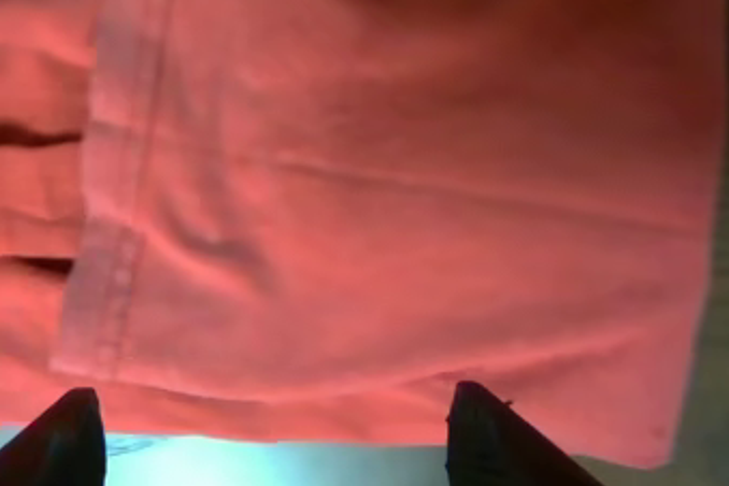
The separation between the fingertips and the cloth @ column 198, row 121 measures 5.2 inches.
